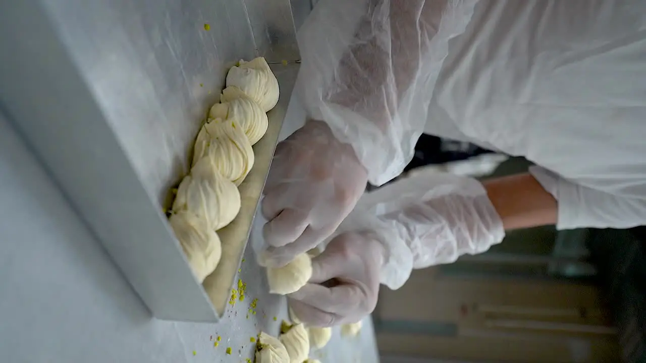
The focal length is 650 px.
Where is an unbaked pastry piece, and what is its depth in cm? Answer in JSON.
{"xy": [197, 243], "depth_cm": 50.8}
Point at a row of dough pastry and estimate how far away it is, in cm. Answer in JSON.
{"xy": [221, 164], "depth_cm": 55.2}
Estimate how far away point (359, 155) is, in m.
0.661
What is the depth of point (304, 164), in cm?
64.4
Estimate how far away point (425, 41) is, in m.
0.637
